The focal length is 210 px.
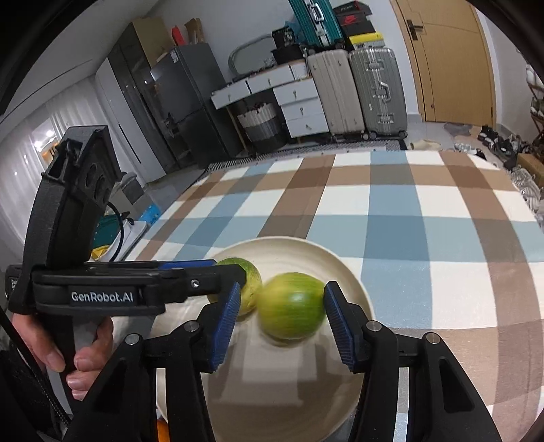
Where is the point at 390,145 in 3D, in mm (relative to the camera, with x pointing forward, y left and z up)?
(1266, -784, 660)

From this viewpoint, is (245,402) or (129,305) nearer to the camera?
(129,305)

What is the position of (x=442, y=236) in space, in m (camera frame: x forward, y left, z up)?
(0.165, -0.162, -0.001)

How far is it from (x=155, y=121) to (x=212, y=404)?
296.2 cm

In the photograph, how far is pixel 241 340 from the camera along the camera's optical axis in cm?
15.9

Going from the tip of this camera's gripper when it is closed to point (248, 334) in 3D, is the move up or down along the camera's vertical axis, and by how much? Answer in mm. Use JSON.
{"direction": "down", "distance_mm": 47}

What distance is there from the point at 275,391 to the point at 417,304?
0.126m

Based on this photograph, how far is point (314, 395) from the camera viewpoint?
0.110m

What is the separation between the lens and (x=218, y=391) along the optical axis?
5.05 inches

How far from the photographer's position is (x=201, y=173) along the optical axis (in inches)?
84.73

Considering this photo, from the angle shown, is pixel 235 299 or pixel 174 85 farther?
pixel 174 85

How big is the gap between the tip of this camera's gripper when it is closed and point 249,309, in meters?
0.044

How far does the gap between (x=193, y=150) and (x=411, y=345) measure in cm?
252.8

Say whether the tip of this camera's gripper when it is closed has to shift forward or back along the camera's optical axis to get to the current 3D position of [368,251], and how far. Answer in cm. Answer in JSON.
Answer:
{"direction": "forward", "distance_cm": 6.0}

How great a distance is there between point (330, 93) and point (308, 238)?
1540mm

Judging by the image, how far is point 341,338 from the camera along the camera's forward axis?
7.8cm

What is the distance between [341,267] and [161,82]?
8.222 ft

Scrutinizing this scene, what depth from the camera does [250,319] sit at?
0.173 metres

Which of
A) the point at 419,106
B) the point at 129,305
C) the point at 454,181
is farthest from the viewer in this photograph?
the point at 419,106

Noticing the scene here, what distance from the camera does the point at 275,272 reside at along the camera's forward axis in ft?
0.650

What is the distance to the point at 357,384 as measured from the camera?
0.106 meters

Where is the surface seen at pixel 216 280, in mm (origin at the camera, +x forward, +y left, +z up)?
(123, 41, -27)

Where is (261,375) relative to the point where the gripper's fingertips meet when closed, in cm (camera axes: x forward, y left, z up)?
(0.3, 1.6, -6.9)

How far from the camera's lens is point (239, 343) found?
6.23 inches

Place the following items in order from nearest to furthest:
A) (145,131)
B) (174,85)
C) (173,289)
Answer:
(173,289)
(174,85)
(145,131)

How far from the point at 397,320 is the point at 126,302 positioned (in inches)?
6.86

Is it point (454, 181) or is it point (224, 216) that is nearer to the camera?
point (454, 181)
